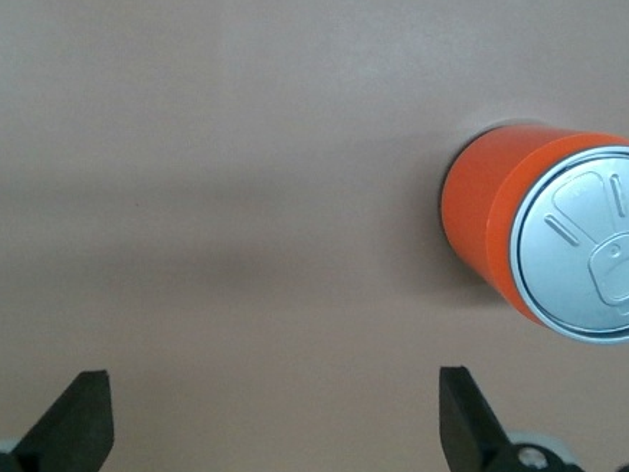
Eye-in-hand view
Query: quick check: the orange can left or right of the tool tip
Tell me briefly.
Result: The orange can is positioned to the gripper's right.
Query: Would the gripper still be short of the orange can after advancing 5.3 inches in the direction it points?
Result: yes
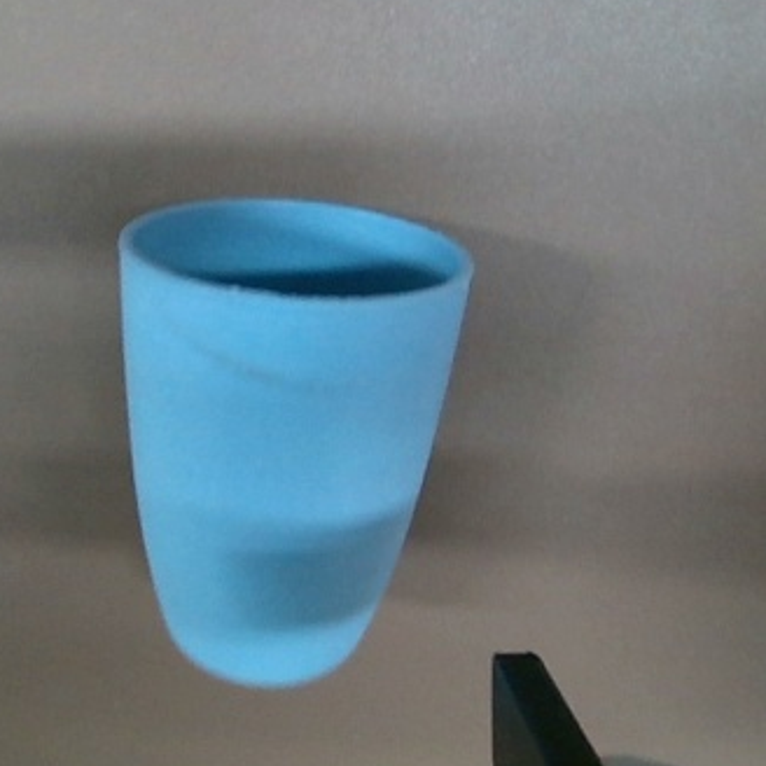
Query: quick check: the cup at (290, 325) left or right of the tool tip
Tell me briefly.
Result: The cup is positioned to the gripper's right.
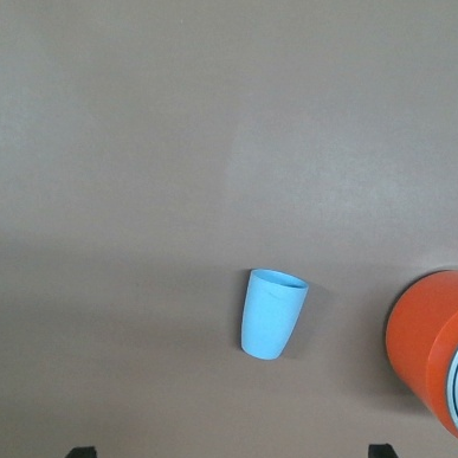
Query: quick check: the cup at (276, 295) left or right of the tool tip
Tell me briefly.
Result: The cup at (276, 295) is positioned to the gripper's right.
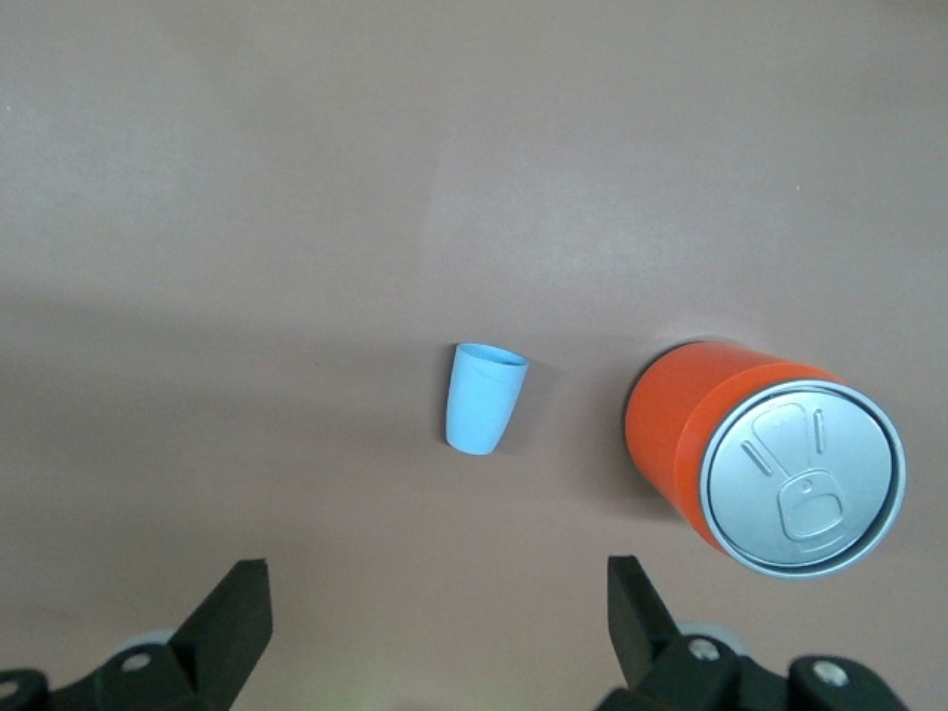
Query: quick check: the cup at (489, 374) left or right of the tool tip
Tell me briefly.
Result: The cup at (489, 374) is positioned to the gripper's right.
